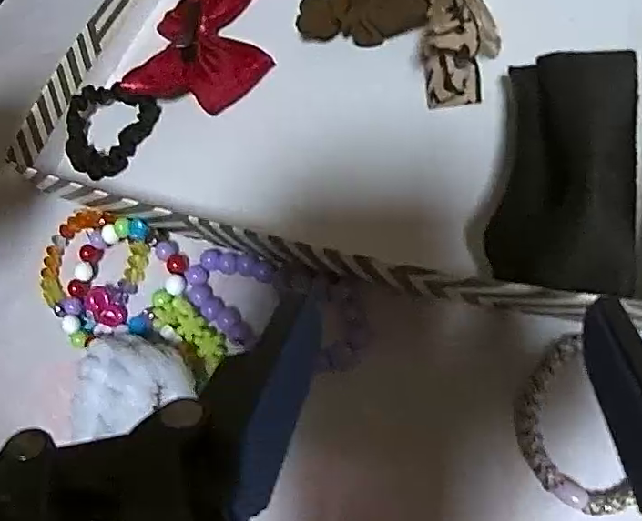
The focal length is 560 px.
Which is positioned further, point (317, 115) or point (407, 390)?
point (317, 115)

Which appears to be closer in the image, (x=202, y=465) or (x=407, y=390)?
(x=202, y=465)

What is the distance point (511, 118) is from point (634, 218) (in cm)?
7.8

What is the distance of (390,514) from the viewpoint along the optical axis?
18.3cm

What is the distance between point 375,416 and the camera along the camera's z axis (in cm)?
19.8

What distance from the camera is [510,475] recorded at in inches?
6.82

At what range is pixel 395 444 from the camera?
0.627 ft

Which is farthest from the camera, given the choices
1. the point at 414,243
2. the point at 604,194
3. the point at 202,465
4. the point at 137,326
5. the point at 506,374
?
the point at 137,326

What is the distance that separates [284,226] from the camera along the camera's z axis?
24.0cm

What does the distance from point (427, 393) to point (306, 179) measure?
0.107m

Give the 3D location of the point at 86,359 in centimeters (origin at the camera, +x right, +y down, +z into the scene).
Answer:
(-9.7, 4.3, 21.3)

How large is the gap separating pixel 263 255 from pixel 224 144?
7.6 centimetres

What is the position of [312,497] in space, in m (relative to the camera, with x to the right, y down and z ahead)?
(-0.007, 0.088, 0.195)

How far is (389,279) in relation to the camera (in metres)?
0.193

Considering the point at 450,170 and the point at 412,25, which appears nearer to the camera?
the point at 450,170

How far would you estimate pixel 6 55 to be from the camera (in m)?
0.411

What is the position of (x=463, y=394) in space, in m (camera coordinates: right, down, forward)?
(0.048, 0.048, 0.189)

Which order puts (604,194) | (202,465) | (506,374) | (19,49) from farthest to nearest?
(19,49) → (506,374) → (604,194) → (202,465)

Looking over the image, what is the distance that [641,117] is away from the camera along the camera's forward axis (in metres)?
0.199

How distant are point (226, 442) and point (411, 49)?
8.77 inches

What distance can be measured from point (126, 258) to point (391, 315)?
0.137m

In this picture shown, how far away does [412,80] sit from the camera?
0.807 ft

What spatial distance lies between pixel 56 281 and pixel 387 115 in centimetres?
19.2
